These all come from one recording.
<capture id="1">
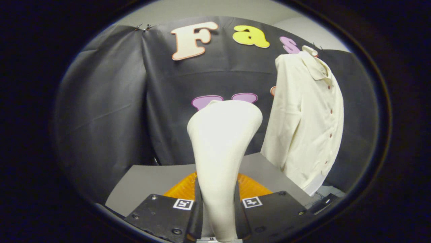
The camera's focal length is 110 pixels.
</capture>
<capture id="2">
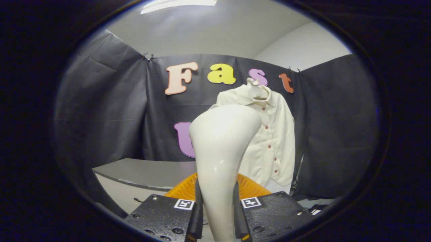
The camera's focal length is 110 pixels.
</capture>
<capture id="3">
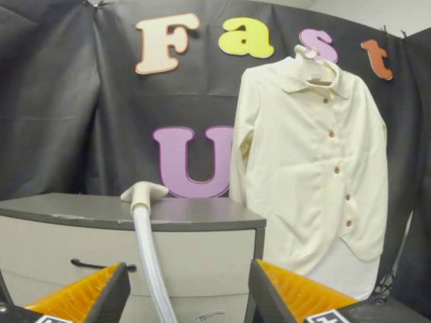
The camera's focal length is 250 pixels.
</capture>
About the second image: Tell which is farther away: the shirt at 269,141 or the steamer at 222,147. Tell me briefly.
Farther: the shirt
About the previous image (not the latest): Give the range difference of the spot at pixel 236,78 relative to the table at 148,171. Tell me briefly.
The spot at pixel 236,78 is farther by 533 millimetres.
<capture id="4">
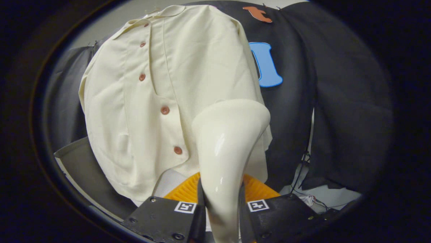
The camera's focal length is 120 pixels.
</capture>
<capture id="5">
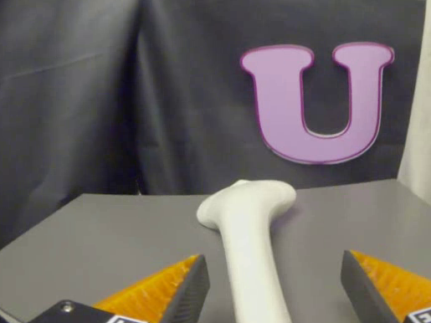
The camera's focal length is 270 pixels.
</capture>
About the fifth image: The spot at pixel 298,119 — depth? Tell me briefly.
Close to 544 millimetres.
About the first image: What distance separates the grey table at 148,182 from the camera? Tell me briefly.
Roughly 230 millimetres.
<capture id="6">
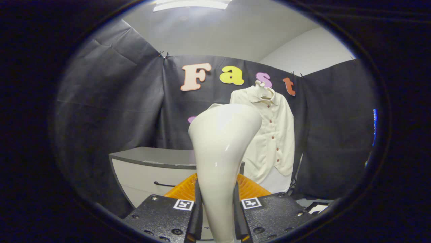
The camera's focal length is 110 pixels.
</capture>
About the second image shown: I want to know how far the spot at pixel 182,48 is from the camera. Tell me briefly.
The camera is 1319 millimetres from the spot at pixel 182,48.
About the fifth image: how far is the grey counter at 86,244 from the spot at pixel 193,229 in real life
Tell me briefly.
Roughly 121 millimetres in a straight line.
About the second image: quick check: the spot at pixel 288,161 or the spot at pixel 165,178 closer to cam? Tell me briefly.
Pretty sure it's the spot at pixel 165,178.
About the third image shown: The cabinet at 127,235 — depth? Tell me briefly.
Approximately 351 millimetres.
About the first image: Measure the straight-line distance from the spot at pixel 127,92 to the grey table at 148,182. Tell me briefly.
It's about 382 millimetres.
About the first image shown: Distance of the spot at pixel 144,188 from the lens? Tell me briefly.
It's about 201 millimetres away.
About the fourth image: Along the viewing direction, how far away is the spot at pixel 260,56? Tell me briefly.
I'd estimate 472 millimetres.
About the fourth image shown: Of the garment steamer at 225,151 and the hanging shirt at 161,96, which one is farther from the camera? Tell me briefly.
The hanging shirt lies farther out.
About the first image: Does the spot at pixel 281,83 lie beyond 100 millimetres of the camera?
yes
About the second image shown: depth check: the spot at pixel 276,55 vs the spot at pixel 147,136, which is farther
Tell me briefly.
The spot at pixel 276,55 lies farther out.
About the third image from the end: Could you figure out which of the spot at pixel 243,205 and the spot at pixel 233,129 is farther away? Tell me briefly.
The spot at pixel 233,129, I'd say.
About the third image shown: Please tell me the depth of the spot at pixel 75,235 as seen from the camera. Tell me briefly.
Depth: 339 millimetres.
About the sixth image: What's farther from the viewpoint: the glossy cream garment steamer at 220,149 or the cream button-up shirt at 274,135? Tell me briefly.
The cream button-up shirt is more distant.
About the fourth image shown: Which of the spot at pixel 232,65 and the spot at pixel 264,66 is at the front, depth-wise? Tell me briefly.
Closer: the spot at pixel 232,65
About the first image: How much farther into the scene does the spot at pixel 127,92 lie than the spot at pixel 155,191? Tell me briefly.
Looks like 112 millimetres.
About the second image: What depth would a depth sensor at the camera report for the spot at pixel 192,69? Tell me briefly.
Roughly 773 millimetres.
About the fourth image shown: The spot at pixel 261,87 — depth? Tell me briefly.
Depth: 513 millimetres.
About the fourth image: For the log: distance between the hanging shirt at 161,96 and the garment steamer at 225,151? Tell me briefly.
Best guess: 144 millimetres.
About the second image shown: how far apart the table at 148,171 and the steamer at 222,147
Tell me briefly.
I get 391 millimetres.
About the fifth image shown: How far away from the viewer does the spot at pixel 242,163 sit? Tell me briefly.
I'd estimate 604 millimetres.
